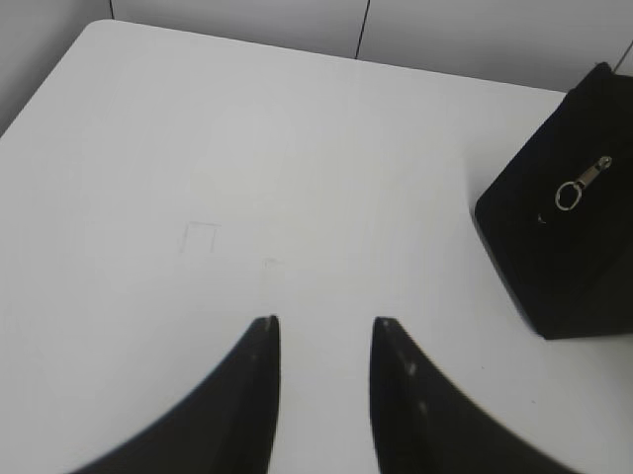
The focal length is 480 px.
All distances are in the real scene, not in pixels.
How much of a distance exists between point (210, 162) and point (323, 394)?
0.802ft

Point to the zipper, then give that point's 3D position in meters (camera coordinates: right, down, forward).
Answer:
(582,184), at (0.192, -0.029, 0.358)

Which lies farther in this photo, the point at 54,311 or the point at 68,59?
the point at 68,59

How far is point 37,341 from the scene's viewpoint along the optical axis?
323 millimetres

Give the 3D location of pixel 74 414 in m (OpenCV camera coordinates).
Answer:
(-0.148, 0.116, 0.297)

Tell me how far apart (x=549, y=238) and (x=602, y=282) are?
0.051 meters

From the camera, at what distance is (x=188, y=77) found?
554 millimetres

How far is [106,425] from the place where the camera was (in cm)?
29.6

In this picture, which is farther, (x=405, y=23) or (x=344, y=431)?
(x=405, y=23)

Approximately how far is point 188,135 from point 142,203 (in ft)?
0.332

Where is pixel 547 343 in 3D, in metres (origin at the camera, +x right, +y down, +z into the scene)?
(0.180, 0.094, 0.387)

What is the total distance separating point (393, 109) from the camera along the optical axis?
571mm

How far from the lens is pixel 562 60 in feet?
2.275

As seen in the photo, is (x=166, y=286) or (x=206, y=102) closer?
(x=166, y=286)

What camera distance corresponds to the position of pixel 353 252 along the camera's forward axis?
416 millimetres

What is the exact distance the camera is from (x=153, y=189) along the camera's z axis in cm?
42.8

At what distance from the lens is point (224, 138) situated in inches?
19.25

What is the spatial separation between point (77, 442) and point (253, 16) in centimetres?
55.2
